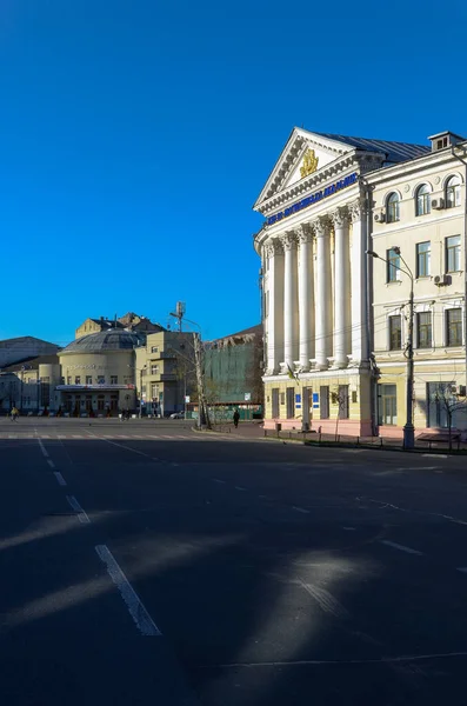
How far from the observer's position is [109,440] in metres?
46.2

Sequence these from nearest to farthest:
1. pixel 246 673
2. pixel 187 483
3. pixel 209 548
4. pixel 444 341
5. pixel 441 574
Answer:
pixel 246 673 → pixel 441 574 → pixel 209 548 → pixel 187 483 → pixel 444 341

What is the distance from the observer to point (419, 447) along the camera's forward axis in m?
38.0

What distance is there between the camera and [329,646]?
19.8ft

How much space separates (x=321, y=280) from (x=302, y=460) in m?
26.4

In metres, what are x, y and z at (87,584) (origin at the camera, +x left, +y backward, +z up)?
(1.48, -8.11, -2.35)

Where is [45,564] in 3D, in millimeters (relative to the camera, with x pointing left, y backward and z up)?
(2181, -9242, -2446)

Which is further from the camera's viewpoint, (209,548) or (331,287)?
(331,287)

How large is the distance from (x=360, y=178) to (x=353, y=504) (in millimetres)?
35625

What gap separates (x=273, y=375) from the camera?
200 ft

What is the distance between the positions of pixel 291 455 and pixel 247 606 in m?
25.6

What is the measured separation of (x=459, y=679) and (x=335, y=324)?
47624 mm

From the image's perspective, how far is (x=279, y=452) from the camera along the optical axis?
1394 inches

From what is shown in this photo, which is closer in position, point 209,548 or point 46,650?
point 46,650

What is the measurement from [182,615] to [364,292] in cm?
4330

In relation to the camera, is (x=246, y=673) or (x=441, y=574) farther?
(x=441, y=574)

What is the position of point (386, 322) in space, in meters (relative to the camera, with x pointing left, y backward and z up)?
(-9.14, -47.66, 1.79)

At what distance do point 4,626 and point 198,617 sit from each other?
5.28ft

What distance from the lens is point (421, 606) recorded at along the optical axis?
725cm

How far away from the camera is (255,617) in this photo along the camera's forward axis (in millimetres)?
6875

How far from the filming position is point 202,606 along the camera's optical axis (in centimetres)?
724

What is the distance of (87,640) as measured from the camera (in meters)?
6.17

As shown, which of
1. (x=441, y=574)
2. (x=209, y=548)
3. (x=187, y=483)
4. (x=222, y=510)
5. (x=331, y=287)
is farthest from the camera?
(x=331, y=287)
